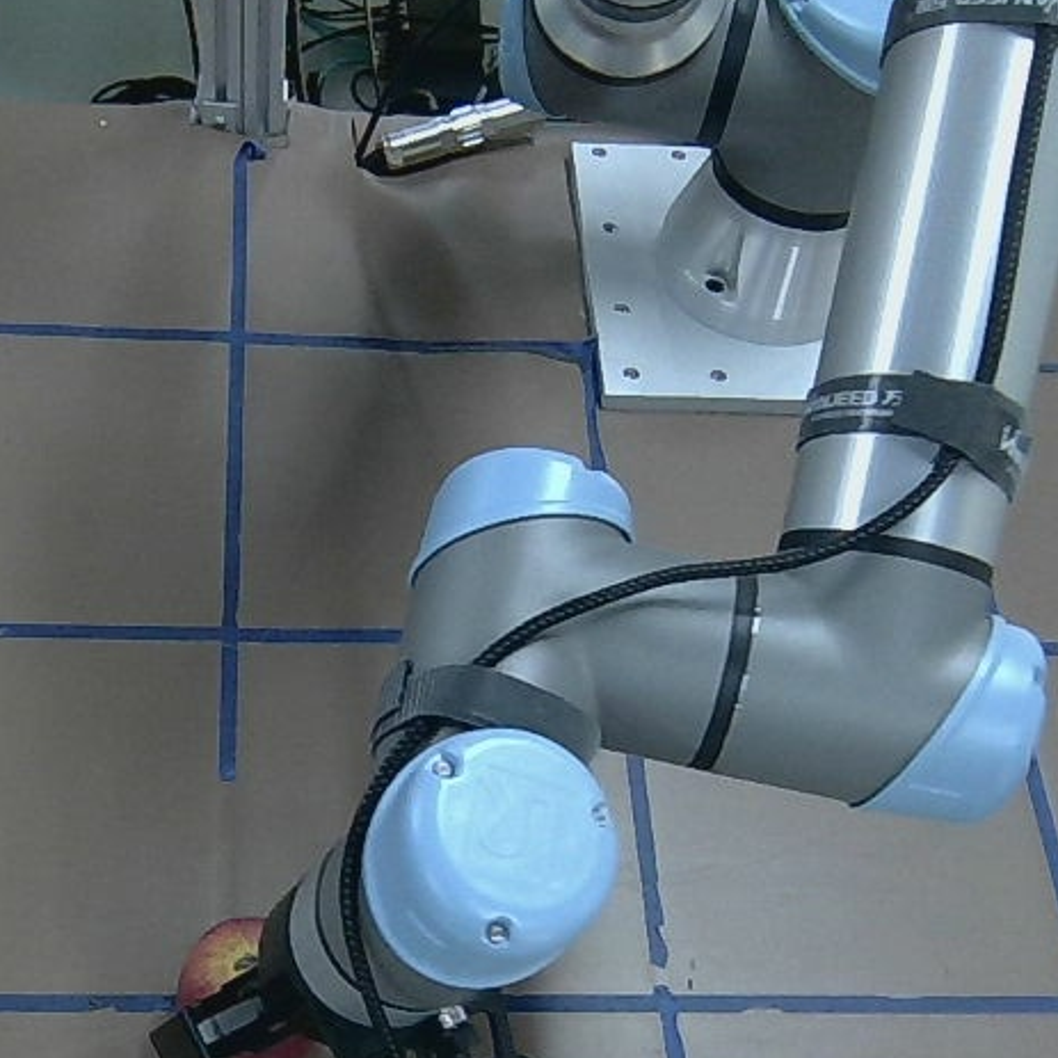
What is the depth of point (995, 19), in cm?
54.1
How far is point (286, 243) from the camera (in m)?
1.15
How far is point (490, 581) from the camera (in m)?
0.55
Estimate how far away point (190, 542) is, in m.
1.00
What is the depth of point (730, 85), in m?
0.95
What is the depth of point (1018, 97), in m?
0.54
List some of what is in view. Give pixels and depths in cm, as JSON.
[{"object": "black power adapter", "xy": [426, 46], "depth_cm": 222.9}]
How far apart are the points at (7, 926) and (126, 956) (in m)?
0.07
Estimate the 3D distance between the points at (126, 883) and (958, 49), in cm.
57.0
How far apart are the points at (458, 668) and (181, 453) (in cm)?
54.8
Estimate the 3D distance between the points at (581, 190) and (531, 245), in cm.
6.0
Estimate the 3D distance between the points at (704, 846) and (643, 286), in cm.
43.7
